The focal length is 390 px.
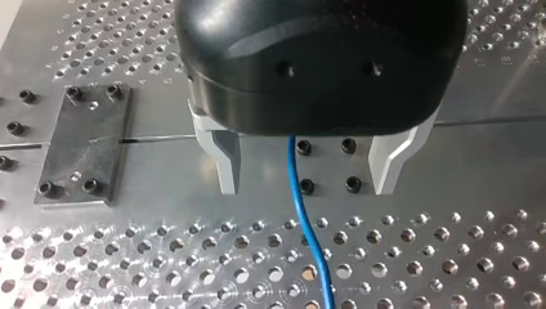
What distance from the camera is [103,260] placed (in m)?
0.240

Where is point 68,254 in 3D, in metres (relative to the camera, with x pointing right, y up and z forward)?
(-0.129, -0.054, 0.243)

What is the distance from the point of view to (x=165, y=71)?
31.3 centimetres

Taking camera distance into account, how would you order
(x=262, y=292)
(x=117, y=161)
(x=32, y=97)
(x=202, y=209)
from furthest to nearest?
(x=32, y=97) > (x=117, y=161) > (x=202, y=209) > (x=262, y=292)

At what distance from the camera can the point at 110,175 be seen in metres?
0.264

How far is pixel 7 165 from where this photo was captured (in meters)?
0.275

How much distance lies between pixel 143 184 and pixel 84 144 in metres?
0.056

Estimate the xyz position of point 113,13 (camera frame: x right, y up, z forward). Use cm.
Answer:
(-14.8, 13.9, 35.6)

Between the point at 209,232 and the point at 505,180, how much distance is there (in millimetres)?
190

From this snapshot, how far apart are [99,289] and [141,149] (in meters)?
0.096

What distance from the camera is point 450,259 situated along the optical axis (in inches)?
8.97

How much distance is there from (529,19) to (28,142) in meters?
0.400

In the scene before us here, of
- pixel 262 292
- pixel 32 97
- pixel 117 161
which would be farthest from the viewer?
pixel 32 97

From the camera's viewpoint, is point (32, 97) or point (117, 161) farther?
point (32, 97)

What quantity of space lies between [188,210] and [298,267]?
0.260ft

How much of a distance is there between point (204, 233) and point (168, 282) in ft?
0.115

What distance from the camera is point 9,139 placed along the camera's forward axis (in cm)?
28.9

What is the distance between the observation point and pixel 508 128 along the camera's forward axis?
0.880ft

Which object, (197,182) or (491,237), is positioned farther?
(197,182)

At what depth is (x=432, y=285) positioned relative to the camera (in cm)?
22.1

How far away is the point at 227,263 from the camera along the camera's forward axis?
0.235m

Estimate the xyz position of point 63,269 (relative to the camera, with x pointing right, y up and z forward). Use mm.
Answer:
(-130, -63, 238)

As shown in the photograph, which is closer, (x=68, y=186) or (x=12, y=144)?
(x=68, y=186)
